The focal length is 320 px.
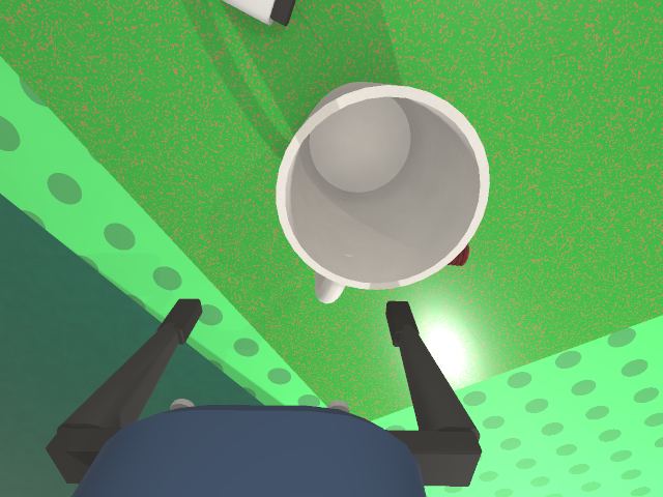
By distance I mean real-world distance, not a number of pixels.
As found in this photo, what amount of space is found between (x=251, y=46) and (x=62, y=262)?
60.53 inches

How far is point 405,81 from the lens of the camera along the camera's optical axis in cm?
19.2

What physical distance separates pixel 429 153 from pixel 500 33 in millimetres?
87

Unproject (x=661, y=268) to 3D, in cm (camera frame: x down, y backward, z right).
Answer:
(1.6, -24.9, 25.5)

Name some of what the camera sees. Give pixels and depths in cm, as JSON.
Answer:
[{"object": "mug", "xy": [380, 187], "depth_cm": 21.6}]

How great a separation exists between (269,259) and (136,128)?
0.402 feet

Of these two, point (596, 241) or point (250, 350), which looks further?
point (250, 350)

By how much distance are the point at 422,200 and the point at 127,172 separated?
19.5 centimetres

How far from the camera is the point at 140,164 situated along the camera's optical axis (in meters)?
0.217

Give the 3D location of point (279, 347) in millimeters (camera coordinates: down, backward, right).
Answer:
(90, -293, -47)

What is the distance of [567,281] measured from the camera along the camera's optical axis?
25.6cm

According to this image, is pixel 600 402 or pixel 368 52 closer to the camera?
pixel 368 52

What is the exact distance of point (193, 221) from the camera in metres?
0.236

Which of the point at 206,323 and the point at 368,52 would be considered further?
the point at 206,323

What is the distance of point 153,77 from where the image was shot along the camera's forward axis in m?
0.193

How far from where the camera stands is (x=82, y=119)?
20.4 centimetres

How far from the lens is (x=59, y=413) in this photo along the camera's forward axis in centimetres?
175.2

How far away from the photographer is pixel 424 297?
26.5 cm
